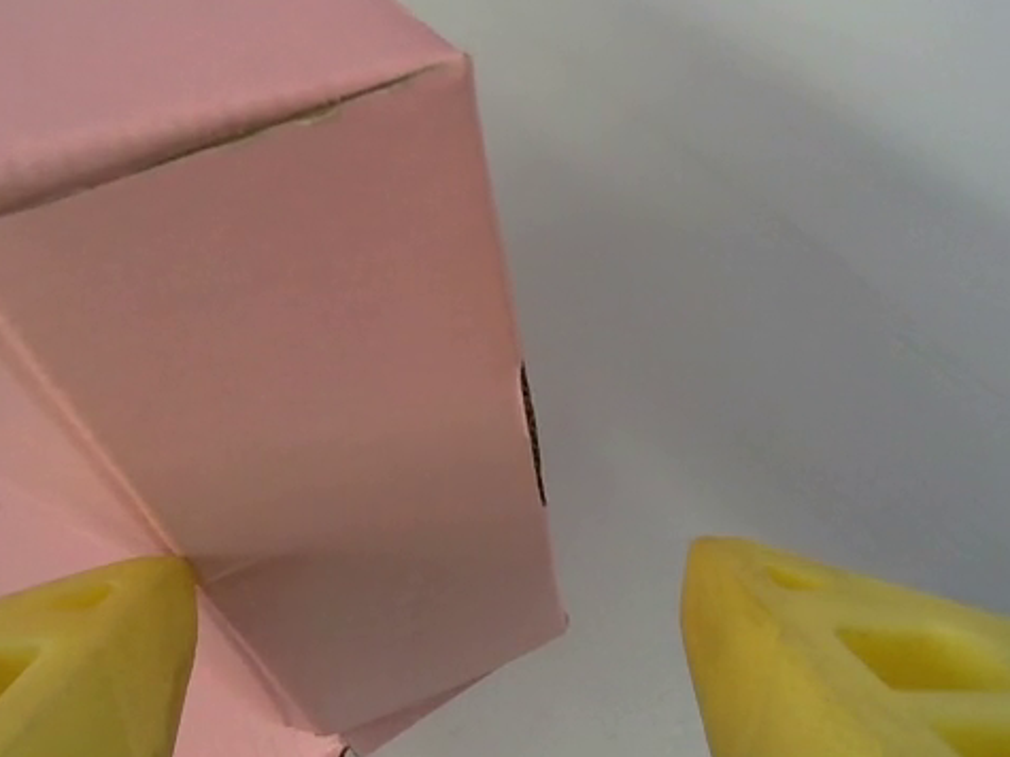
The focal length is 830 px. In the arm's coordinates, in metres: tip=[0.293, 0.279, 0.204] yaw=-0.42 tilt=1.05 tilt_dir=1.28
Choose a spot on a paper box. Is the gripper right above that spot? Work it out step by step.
Paper box: at (209, 322)
Going straight down, the gripper lands at: (458, 606)
Gap right in the picture ≈ -0.011 m
Gap up in the picture ≈ 0.015 m
Picture right, in the arm's axes = (cos(yaw), sin(yaw)) = (cos(-0.42), sin(-0.42)) = (0.913, -0.408)
Picture up, in the arm's axes = (-sin(yaw), cos(yaw)) = (0.408, 0.913)
Move = gap right × picture right + gap up × picture up = -0.011 × (0.913, -0.408) + 0.015 × (0.408, 0.913) = (-0.004, 0.018) m
New position = tip + move = (0.293, 0.279) + (-0.004, 0.018) = (0.289, 0.297) m
Distance to move = √((-0.004)² + 0.018²) = 0.018 m
Lined up (within 0.02 m)? 0.018 < 0.02, so yes
